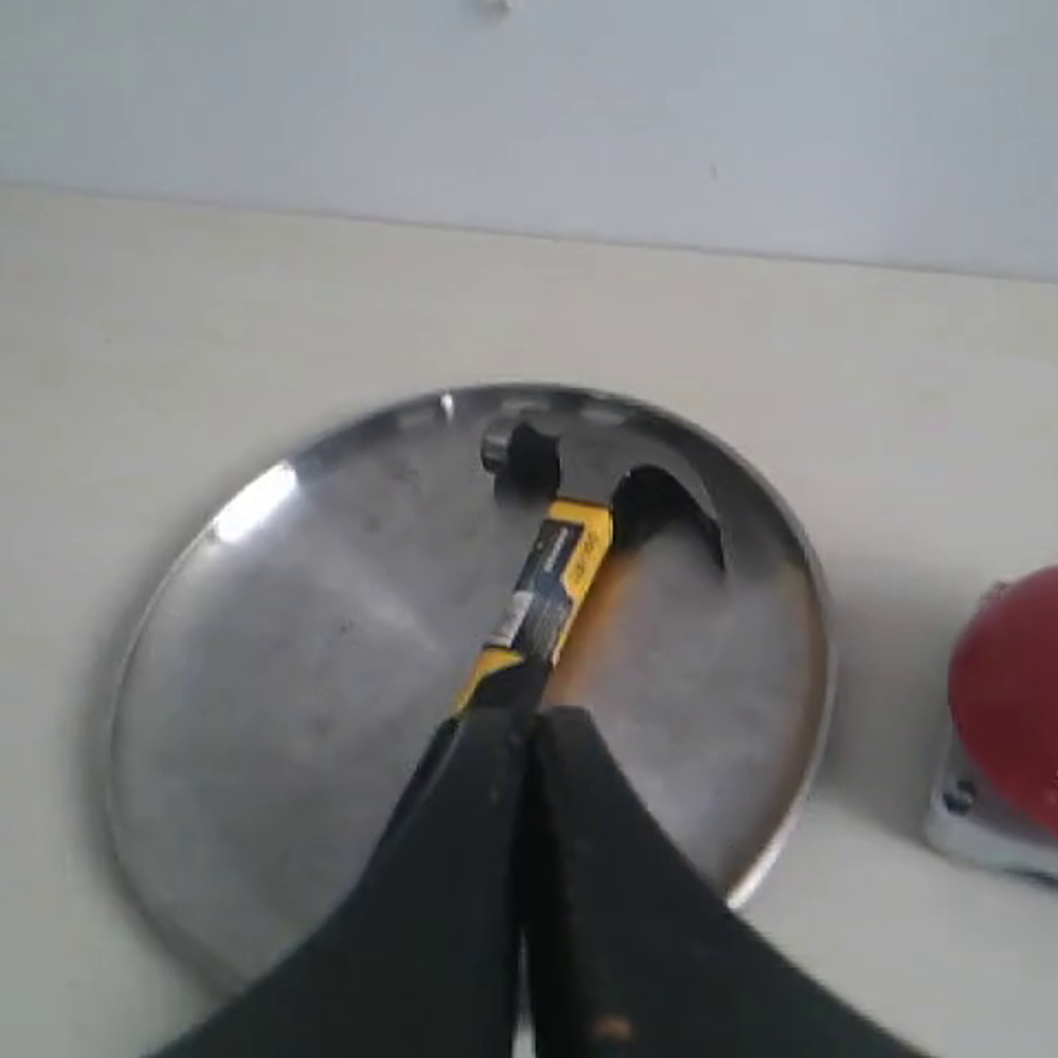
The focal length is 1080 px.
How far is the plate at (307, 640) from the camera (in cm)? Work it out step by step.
Actual size ≈ 26.2 cm
Edge pixels: (109, 728), (827, 608)
Apparent size = √((827 - 109)² + (728 - 608)²) = 728 px
Depth = focal length × actual size / apparent size = 1080 × 26.2 / 728 = 38.9 cm
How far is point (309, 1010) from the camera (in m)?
0.065
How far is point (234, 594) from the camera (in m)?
0.434
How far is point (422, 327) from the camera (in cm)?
51.9
